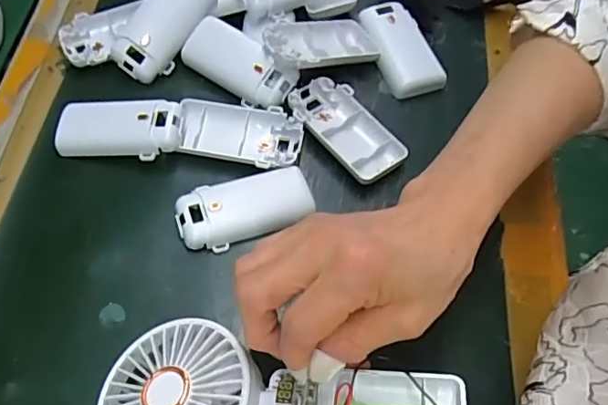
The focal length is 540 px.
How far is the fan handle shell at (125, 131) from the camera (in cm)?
39.6
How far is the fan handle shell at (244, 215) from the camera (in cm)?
37.6
